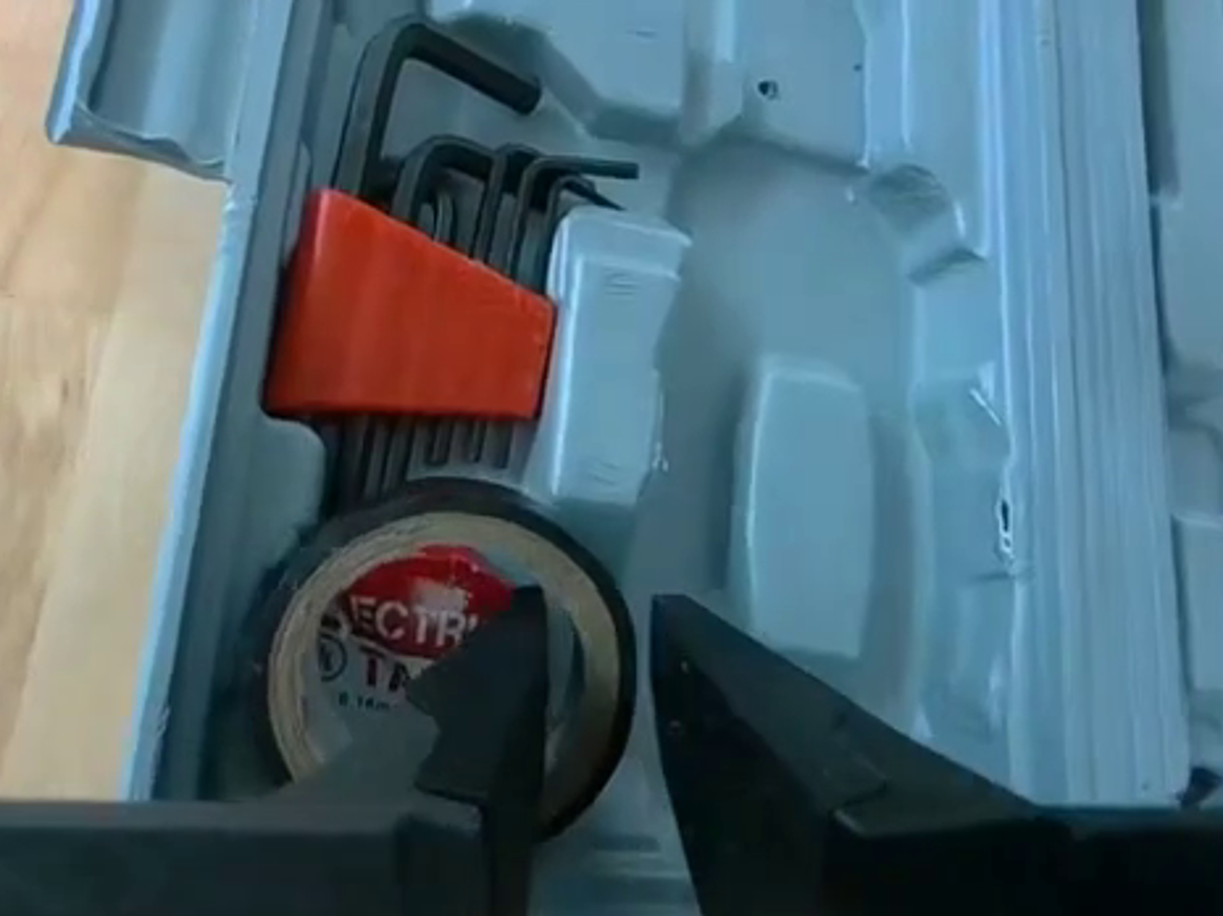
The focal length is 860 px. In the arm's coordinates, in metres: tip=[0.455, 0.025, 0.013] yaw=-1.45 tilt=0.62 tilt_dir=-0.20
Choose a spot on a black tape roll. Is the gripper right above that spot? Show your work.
Black tape roll: pixel (393, 661)
Spot straight below the gripper: (596, 630)
Offset right in the picture ≈ -0.026 m
Offset up in the picture ≈ -0.005 m
Picture right, in the arm's axes = (cos(yaw), sin(yaw)) = (cos(-1.45), sin(-1.45)) = (0.121, -0.993)
Picture up, in the arm's axes = (-sin(yaw), cos(yaw)) = (0.993, 0.121)
Move = offset right · picture right + offset up · picture up = -0.026 · (0.121, -0.993) + (-0.005) · (0.993, 0.121) = (-0.008, 0.025) m
Goal = tip + move = (0.455, 0.025) + (-0.008, 0.025) = (0.447, 0.050) m
Distance to move = √((-0.008)² + 0.025²) = 0.026 m
Lined up (within 0.02 m)? 0.026 ≥ 0.02, so no
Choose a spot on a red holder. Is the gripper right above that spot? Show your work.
Red holder: pixel (408, 327)
Spot straight below the gripper: (596, 630)
Offset right in the picture ≈ -0.026 m
Offset up in the picture ≈ 0.034 m
Picture right, in the arm's axes = (cos(yaw), sin(yaw)) = (cos(-1.45), sin(-1.45)) = (0.121, -0.993)
Picture up, in the arm's axes = (-sin(yaw), cos(yaw)) = (0.993, 0.121)
Move = offset right · picture right + offset up · picture up = -0.026 · (0.121, -0.993) + 0.034 · (0.993, 0.121) = (0.031, 0.030) m
Goal = tip + move = (0.455, 0.025) + (0.031, 0.030) = (0.486, 0.055) m
Distance to move = √(0.031² + 0.030²) = 0.043 m
Lined up (within 0.02 m)? 0.043 ≥ 0.02, so no
